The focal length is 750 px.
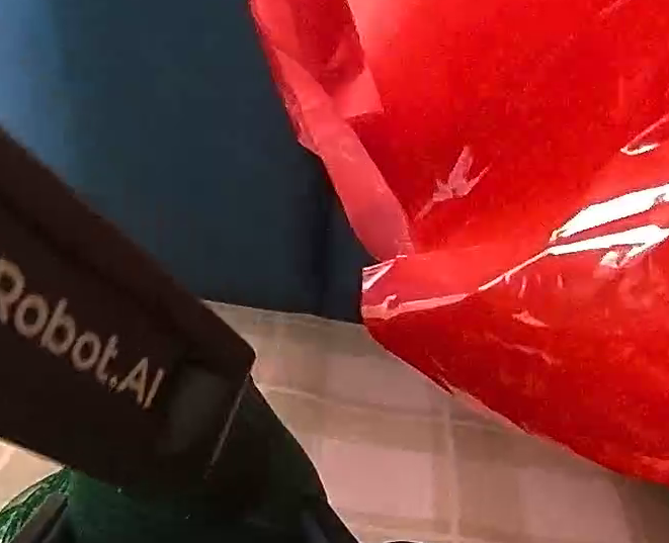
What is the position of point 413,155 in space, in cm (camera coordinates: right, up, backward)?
(1.1, 1.6, -10.2)

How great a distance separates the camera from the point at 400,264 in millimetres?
101

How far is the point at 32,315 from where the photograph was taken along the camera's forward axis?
0.237ft

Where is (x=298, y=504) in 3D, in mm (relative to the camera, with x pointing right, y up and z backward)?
(-6, -44, -139)

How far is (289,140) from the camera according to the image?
0.293 m

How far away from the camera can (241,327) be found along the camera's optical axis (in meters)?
0.301

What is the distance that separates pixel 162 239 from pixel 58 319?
0.820ft

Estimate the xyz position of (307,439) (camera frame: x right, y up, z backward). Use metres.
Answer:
(-0.008, -0.054, -0.238)

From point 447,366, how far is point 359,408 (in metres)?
0.169

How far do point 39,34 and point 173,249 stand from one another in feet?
0.357

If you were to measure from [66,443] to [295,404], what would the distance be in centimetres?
17.7

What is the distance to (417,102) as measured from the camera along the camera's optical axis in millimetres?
98

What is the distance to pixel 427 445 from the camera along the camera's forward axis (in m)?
0.247

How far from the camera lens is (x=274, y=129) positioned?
0.953 feet

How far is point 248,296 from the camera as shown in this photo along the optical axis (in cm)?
32.8

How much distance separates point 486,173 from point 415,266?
1.5 cm

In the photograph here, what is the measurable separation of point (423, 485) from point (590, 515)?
58 mm

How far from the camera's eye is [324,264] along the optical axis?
32.7 cm
